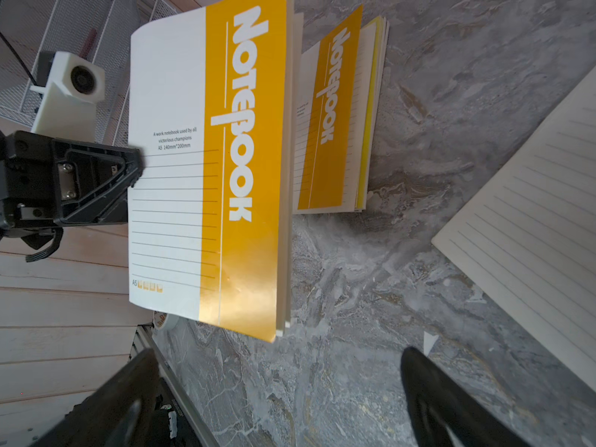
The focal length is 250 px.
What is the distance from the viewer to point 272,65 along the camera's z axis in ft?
0.478

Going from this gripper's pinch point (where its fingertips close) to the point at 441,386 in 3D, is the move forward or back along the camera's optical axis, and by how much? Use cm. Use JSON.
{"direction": "back", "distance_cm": 1.8}

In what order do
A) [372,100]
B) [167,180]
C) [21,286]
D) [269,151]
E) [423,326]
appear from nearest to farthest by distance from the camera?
1. [269,151]
2. [167,180]
3. [423,326]
4. [372,100]
5. [21,286]

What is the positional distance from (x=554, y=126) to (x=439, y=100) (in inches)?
3.36

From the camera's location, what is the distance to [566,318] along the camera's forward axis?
16.1 centimetres

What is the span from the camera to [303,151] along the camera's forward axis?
0.968ft

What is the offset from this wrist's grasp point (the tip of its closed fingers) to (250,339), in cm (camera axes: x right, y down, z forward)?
(-6.1, 9.9, 24.6)

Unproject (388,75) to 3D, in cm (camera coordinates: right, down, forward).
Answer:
(10.1, -15.6, 28.8)

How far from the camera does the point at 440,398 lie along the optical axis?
77mm

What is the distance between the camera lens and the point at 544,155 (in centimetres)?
18.5

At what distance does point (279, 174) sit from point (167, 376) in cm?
49.6

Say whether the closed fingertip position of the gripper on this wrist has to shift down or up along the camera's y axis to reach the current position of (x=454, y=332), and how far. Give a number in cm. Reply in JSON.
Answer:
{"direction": "down", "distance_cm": 2.6}

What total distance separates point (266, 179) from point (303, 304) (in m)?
0.186

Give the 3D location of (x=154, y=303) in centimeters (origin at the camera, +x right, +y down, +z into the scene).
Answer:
(-11.0, 5.7, 18.5)

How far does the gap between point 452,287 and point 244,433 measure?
0.293 metres

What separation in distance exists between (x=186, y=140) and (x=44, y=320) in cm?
61.0

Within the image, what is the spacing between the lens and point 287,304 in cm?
15.5

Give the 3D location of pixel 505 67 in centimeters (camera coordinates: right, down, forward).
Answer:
(16.7, -11.7, 21.2)

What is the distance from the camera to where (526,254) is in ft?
0.587

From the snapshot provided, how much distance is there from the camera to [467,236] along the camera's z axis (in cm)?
20.3

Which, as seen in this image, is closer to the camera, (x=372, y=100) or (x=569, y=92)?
(x=569, y=92)

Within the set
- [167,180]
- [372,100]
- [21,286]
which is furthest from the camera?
[21,286]

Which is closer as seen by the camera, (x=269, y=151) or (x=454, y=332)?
(x=269, y=151)

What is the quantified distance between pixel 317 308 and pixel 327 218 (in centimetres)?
9.8

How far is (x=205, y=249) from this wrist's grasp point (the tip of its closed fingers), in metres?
0.098

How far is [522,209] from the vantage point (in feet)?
0.609
